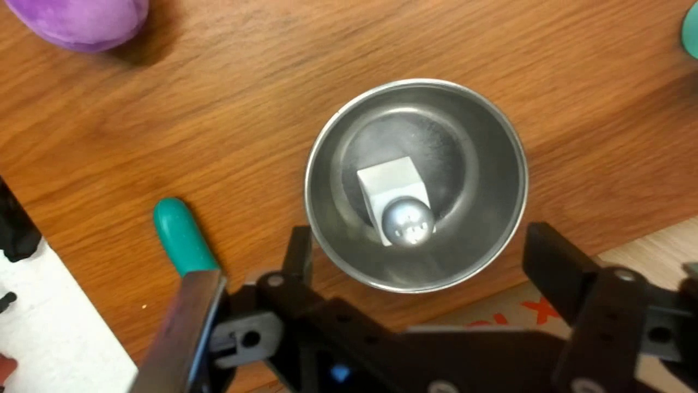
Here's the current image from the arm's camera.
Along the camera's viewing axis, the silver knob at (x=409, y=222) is 22 cm out.
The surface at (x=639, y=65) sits 25 cm from the camera.
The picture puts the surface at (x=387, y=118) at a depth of 24 cm.
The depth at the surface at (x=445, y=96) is 21 cm.
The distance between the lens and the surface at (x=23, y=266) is 109 cm.
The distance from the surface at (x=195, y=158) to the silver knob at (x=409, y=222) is 15 cm.
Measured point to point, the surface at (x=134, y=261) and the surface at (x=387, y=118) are 20 cm apart.
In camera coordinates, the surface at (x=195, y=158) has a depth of 26 cm.
